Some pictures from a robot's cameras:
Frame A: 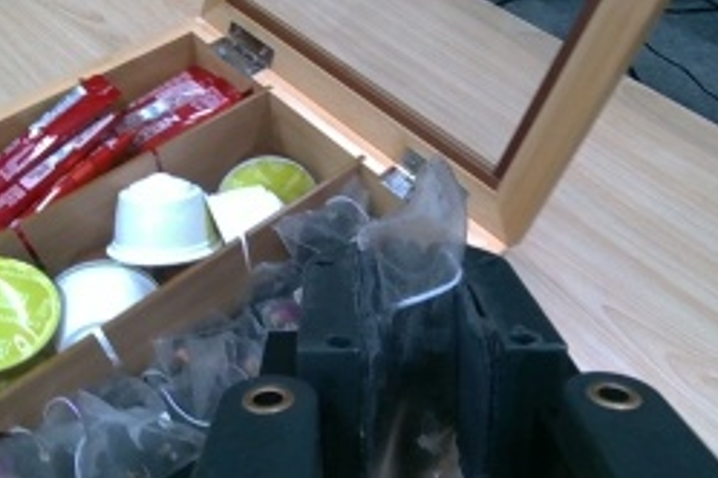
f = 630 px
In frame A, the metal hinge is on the left.
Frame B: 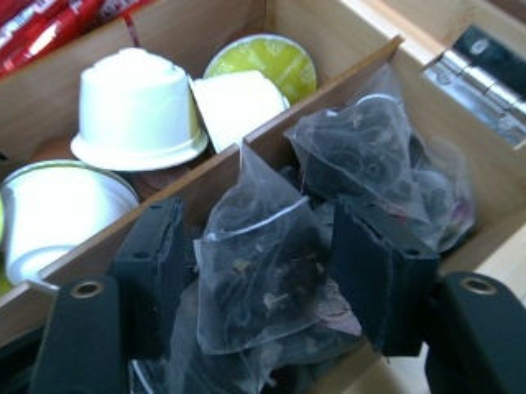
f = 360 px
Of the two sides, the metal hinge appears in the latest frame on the right.
